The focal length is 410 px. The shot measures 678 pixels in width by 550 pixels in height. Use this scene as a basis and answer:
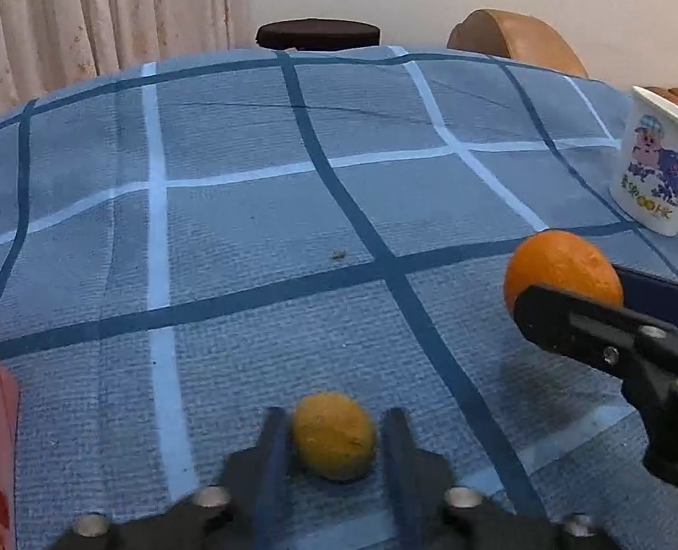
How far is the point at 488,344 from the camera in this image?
0.158 metres

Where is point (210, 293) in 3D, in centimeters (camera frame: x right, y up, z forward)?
(-5.6, -0.7, 17.0)

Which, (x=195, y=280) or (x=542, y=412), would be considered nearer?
(x=542, y=412)

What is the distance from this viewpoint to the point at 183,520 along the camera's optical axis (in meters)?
0.065

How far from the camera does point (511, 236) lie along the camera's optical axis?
0.211 m

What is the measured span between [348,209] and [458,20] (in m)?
2.391

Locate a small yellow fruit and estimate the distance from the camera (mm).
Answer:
(335, 445), 105 mm

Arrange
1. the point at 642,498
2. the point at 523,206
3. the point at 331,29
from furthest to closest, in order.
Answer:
the point at 331,29
the point at 523,206
the point at 642,498

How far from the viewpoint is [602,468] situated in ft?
0.382

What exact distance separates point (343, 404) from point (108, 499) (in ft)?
0.281

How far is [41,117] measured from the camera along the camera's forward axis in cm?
22.5

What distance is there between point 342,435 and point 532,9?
8.585 ft

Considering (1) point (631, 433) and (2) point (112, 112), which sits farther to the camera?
(2) point (112, 112)

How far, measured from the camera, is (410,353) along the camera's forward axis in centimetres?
15.3

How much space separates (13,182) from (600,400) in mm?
370

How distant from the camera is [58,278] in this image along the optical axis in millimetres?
174

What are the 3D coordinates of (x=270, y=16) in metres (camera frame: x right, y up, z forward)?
(-0.396, 1.569, 2.055)

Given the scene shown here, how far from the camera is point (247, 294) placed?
17.0cm
